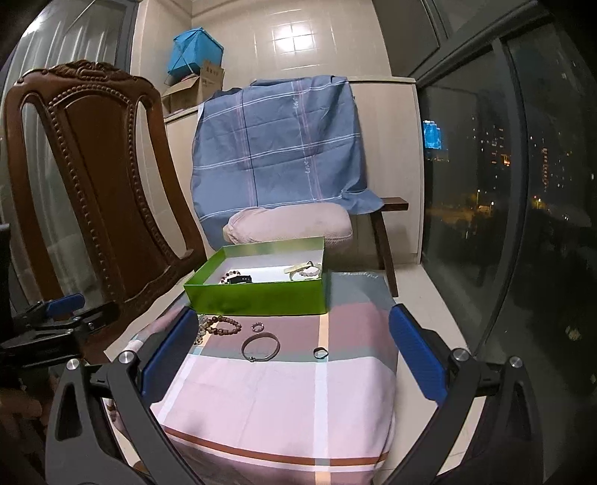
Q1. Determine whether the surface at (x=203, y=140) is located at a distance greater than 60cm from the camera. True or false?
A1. True

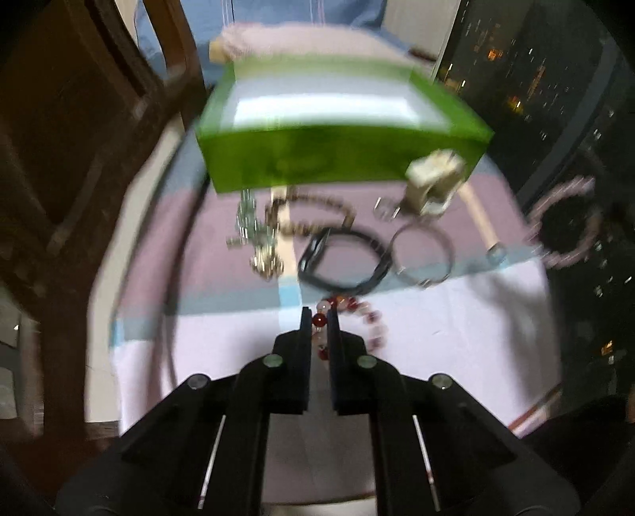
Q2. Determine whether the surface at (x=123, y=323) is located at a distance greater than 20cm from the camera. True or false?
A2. False

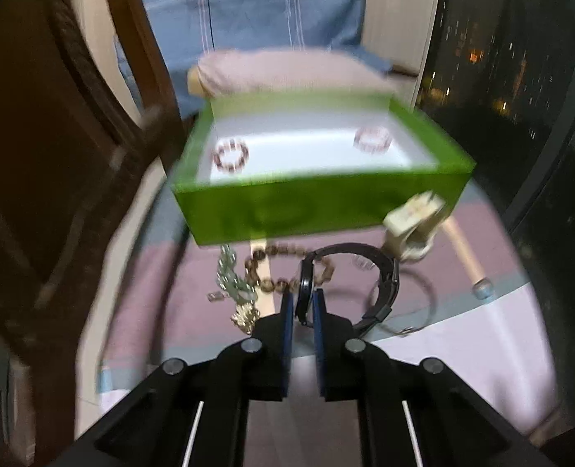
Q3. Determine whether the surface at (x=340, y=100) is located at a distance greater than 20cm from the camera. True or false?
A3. True

